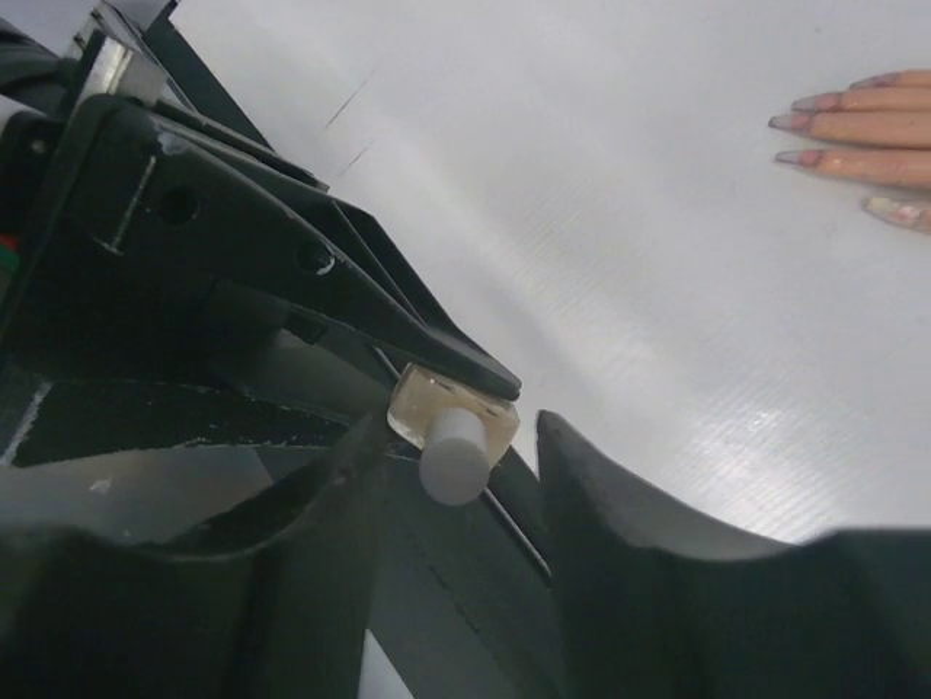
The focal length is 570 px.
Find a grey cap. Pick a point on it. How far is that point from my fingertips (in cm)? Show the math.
Where the fingertips would meet: at (462, 424), depth ≈ 14.9 cm
Grey cap: at (454, 459), depth ≈ 13.2 cm
Ahead = object depth − fingertip depth = 13.2 − 14.9 = -1.7 cm
Right of the fingertips ≈ -0.2 cm
Down from the fingertips ≈ 0.6 cm
Distance = √(ahead² + right² + down²) = √((-1.7)² + (-0.2)² + 0.6²) = 1.8 cm
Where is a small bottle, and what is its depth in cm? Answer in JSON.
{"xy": [463, 428], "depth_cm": 13.8}
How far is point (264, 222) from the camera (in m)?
0.112
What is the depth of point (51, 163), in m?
0.093
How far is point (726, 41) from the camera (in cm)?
34.6
